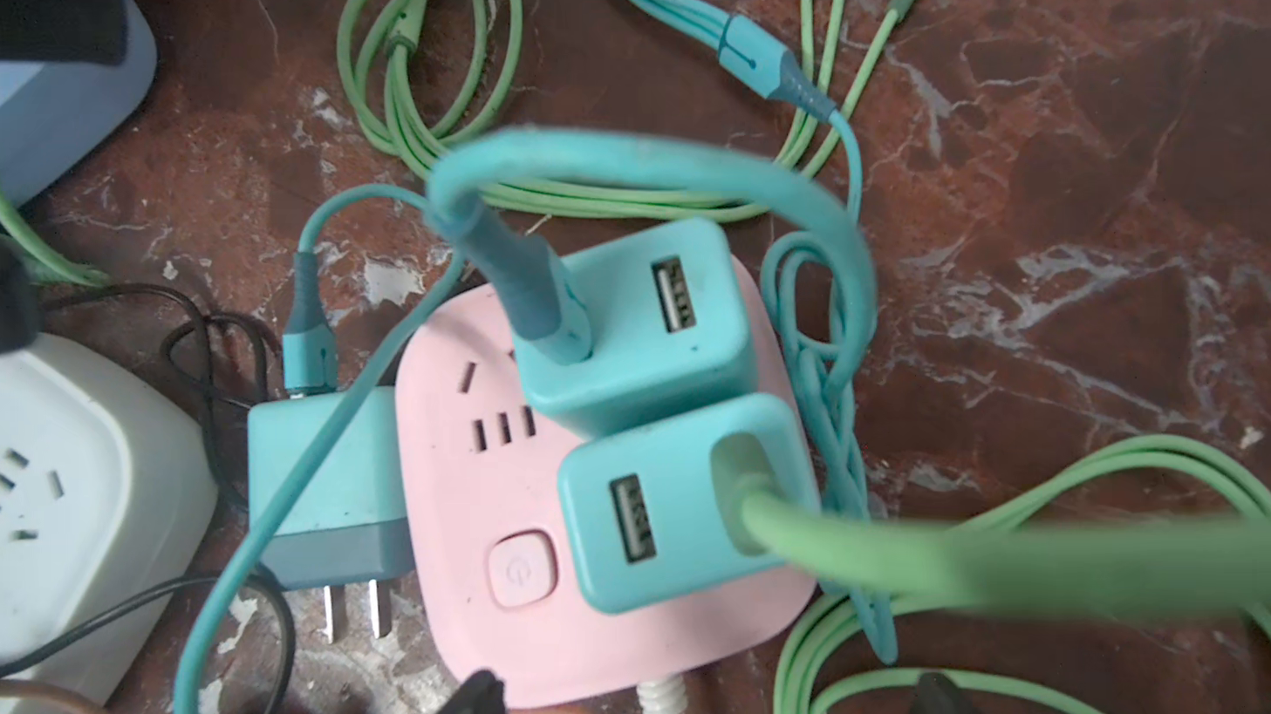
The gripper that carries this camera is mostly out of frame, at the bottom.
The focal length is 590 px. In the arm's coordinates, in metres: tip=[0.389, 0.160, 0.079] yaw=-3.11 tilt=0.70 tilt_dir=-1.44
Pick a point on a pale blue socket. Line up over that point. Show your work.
Pale blue socket: pixel (21, 107)
Where the gripper would land: (709, 641)
Offset right in the picture ≈ -0.213 m
Offset up in the picture ≈ 0.143 m
Picture right, in the arm's axes = (cos(yaw), sin(yaw)) = (cos(-3.11), sin(-3.11)) = (-1.000, -0.032)
Picture up, in the arm's axes = (-sin(yaw), cos(yaw)) = (0.032, -1.000)
Move = offset right × picture right + offset up × picture up = -0.213 × (-1.000, -0.032) + 0.143 × (0.032, -1.000) = (0.218, -0.136) m
Goal = tip + move = (0.389, 0.160) + (0.218, -0.136) = (0.607, 0.024) m
Distance to move = √(0.218² + (-0.136)²) = 0.257 m
Already lined up (within 0.02 m)? 0.257 ≥ 0.02, so no
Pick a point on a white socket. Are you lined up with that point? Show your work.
White socket: pixel (21, 486)
Where the gripper would land: (709, 641)
Offset right in the picture ≈ -0.180 m
Offset up in the picture ≈ 0.034 m
Picture right, in the arm's axes = (cos(yaw), sin(yaw)) = (cos(-3.11), sin(-3.11)) = (-1.000, -0.032)
Picture up, in the arm's axes = (-sin(yaw), cos(yaw)) = (0.032, -1.000)
Move = offset right × picture right + offset up × picture up = -0.180 × (-1.000, -0.032) + 0.034 × (0.032, -1.000) = (0.181, -0.028) m
Goal = tip + move = (0.389, 0.160) + (0.181, -0.028) = (0.570, 0.132) m
Distance to move = √(0.181² + (-0.028)²) = 0.183 m
Lined up (within 0.02 m)? 0.183 ≥ 0.02, so no
